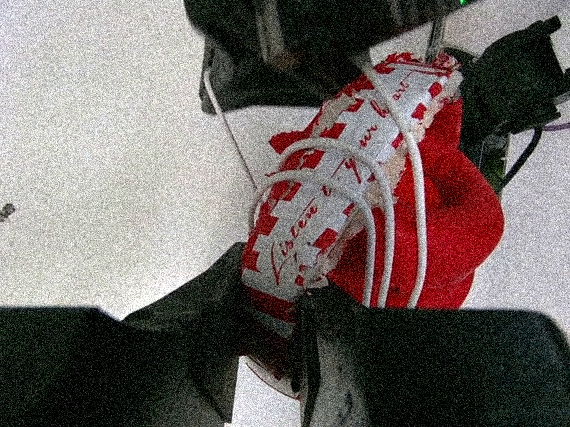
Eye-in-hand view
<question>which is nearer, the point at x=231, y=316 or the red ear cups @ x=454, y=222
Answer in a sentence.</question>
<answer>Of the two, the point at x=231, y=316 and the red ear cups @ x=454, y=222, the one nearest the camera is the point at x=231, y=316.</answer>
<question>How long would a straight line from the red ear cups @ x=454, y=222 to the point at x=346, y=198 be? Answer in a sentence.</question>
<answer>The actual distance between the red ear cups @ x=454, y=222 and the point at x=346, y=198 is close to 55 mm.</answer>
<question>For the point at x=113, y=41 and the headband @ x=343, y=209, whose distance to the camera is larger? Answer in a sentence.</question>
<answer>Comparing how far the point at x=113, y=41 and the headband @ x=343, y=209 are from the camera, the farther is the point at x=113, y=41.</answer>
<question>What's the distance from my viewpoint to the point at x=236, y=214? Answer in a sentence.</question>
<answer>The point at x=236, y=214 is at a depth of 368 mm.</answer>
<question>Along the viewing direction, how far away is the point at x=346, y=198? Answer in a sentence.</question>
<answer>The camera is separated from the point at x=346, y=198 by 109 mm.</answer>
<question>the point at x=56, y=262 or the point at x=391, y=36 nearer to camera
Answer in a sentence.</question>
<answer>In this photo, of the point at x=56, y=262 and the point at x=391, y=36, the one closer to the camera is the point at x=391, y=36.</answer>
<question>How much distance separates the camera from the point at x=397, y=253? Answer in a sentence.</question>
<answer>The depth at the point at x=397, y=253 is 126 mm.</answer>
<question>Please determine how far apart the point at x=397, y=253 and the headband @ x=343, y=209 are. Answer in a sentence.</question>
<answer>The vector from the point at x=397, y=253 to the headband @ x=343, y=209 has a length of 33 mm.</answer>
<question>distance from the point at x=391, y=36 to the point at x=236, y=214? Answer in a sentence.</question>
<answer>Going straight from the point at x=391, y=36 to the point at x=236, y=214 covers 269 mm.</answer>
